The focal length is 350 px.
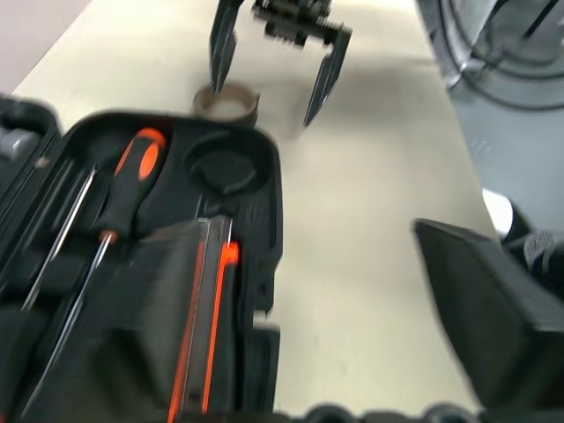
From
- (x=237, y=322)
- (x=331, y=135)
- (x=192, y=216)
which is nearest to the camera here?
(x=237, y=322)

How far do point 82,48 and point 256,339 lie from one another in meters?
0.31

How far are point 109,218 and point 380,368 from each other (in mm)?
166

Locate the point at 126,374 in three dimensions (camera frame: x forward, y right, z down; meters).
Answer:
(0.066, -0.029, 0.031)

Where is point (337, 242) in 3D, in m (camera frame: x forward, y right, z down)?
(0.222, 0.035, 0.019)

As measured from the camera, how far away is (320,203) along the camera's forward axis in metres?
0.24

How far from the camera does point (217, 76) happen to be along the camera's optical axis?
0.855ft

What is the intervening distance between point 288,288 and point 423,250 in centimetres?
11.3

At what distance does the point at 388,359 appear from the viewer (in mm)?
183

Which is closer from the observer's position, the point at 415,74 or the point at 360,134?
the point at 360,134

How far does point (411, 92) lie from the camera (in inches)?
12.90

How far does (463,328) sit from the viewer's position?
7.7cm

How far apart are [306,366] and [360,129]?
19.2 centimetres

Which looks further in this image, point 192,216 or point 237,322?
point 192,216

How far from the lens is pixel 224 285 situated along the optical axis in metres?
0.18

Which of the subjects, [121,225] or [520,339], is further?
[121,225]

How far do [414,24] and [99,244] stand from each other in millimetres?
417

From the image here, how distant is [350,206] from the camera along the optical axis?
0.24 m

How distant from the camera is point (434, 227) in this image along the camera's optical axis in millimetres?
94

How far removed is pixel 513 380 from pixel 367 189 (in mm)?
192

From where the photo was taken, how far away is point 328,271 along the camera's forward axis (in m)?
0.21

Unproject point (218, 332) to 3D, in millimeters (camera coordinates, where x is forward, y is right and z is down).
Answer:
(162, -29, 56)

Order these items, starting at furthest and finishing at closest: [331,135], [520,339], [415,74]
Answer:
1. [415,74]
2. [331,135]
3. [520,339]
